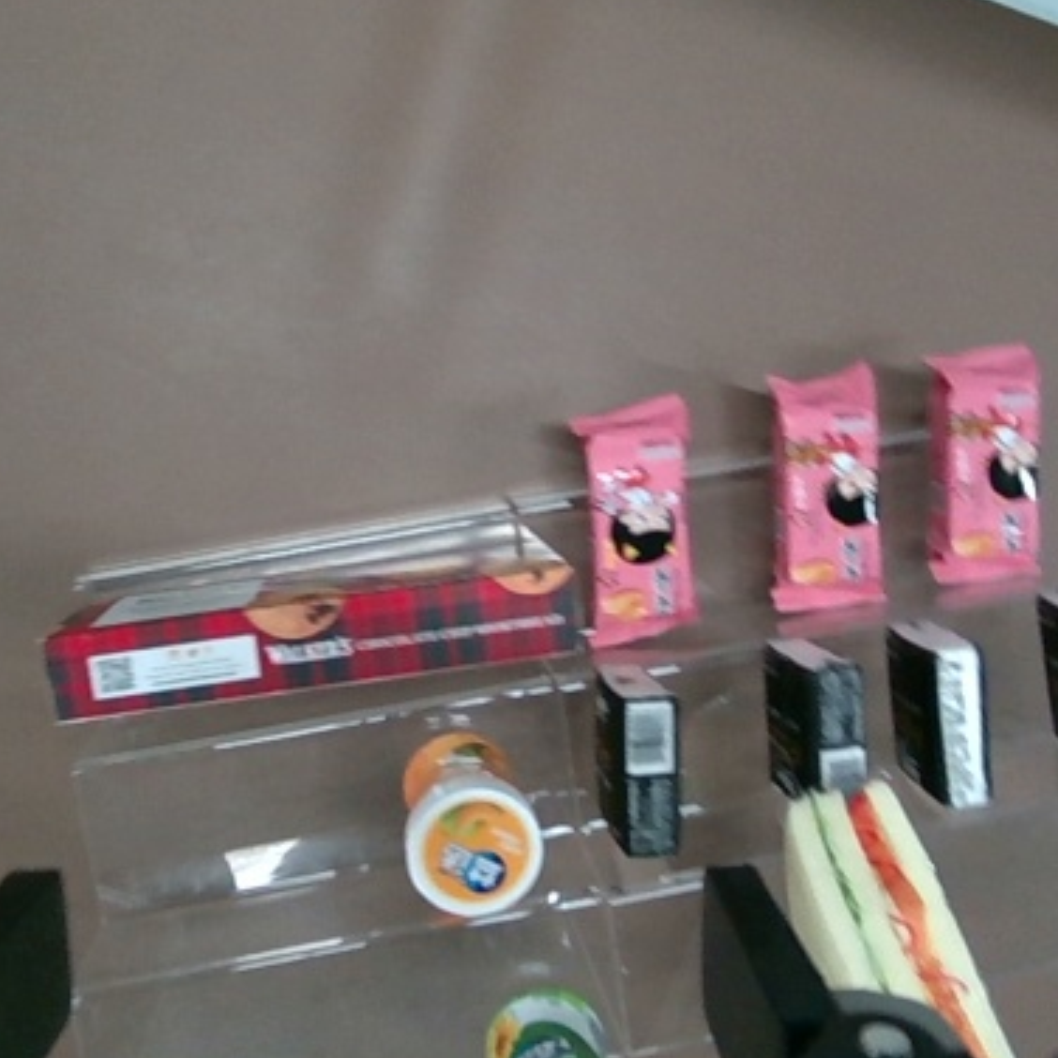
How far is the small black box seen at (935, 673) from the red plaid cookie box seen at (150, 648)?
Measured in 3D, the distance from the small black box seen at (935, 673) to the red plaid cookie box seen at (150, 648) is 35.1 centimeters.
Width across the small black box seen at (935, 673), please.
The small black box seen at (935, 673) has a width of 4.3 centimeters.
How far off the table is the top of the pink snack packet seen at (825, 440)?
The top of the pink snack packet seen at (825, 440) is 6.8 centimeters above the table.
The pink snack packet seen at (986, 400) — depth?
In camera coordinates, the pink snack packet seen at (986, 400) has a depth of 55.6 centimeters.
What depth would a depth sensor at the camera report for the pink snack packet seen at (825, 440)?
From where the picture was taken, the pink snack packet seen at (825, 440) is about 54.9 centimeters away.
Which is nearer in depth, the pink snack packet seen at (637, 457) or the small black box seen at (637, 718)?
Of the pink snack packet seen at (637, 457) and the small black box seen at (637, 718), nearest the camera position is the small black box.
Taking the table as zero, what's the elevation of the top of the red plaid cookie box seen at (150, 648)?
Measured up from the table, the highest point of the red plaid cookie box seen at (150, 648) is at 11.3 centimeters.
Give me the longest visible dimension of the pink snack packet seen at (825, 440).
The length of the pink snack packet seen at (825, 440) is about 11.8 centimeters.
